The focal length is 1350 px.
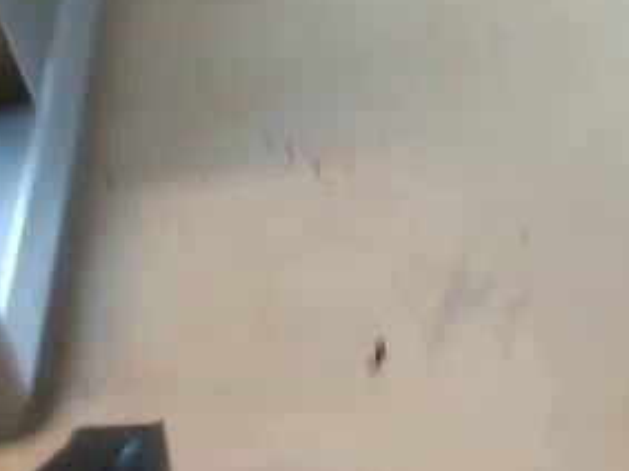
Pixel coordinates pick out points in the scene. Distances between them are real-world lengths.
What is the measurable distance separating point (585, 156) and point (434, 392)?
13.4cm

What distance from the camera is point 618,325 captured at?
48.7 cm

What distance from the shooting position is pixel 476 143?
572 millimetres

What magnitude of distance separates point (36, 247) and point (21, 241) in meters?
0.012

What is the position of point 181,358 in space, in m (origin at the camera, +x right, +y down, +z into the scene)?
(-0.049, 0.045, 0.515)

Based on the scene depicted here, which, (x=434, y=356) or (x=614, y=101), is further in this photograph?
(x=614, y=101)

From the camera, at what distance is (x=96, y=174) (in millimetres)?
599

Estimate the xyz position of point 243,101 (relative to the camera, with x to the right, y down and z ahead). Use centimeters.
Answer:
(-3.2, -6.1, 62.0)

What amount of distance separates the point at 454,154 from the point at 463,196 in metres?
0.027

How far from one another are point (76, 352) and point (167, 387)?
42mm

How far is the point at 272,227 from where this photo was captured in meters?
0.556

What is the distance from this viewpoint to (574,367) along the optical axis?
0.478m

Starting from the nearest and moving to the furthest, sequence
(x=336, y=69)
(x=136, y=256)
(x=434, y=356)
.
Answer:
1. (x=434, y=356)
2. (x=136, y=256)
3. (x=336, y=69)

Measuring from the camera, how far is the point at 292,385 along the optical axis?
49.5cm

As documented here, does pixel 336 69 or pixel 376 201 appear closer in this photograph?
pixel 376 201

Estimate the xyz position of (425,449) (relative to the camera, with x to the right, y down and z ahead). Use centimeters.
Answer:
(3.8, 7.3, 46.4)

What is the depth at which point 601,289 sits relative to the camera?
1.644 ft

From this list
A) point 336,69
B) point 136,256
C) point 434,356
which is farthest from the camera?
point 336,69

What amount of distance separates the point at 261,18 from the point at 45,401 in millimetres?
234

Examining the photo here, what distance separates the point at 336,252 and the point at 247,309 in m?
0.042

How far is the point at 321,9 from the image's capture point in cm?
66.1

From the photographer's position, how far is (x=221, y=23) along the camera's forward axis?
66.6 centimetres

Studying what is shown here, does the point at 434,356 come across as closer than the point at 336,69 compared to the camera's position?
Yes
